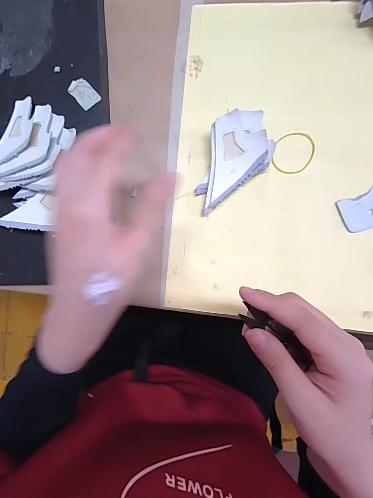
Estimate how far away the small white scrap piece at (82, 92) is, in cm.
26.8
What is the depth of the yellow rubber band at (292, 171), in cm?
26.7
